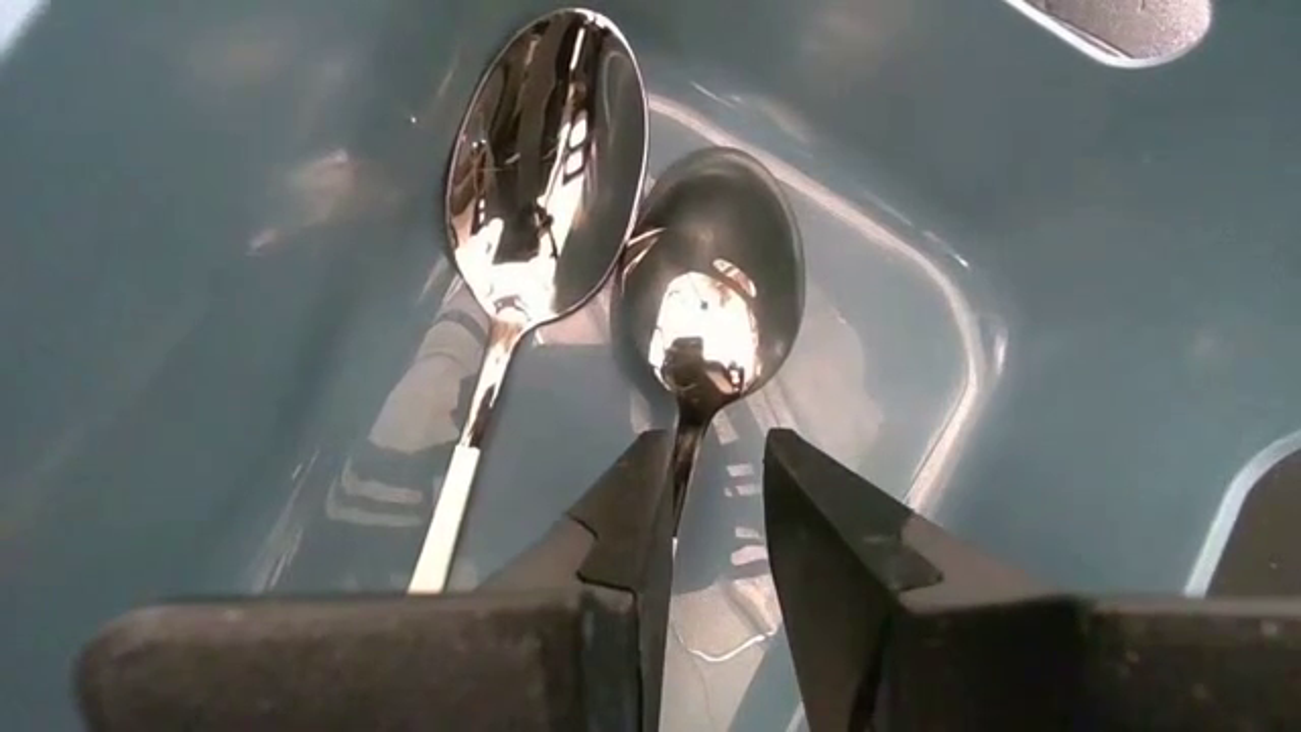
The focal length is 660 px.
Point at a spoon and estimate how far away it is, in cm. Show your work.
Location: (712, 277)
Edge pixels: (623, 337), (793, 337)
Size in pixels = 793 − 623 = 170 px
Actual size ≈ 3.3 cm
Distance from the camera = focal length × actual size ÷ size in pixels = 660 × 3.3 ÷ 170 = 12.8 cm
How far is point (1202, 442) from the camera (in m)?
0.100
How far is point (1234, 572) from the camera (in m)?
0.155
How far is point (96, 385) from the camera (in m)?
0.119
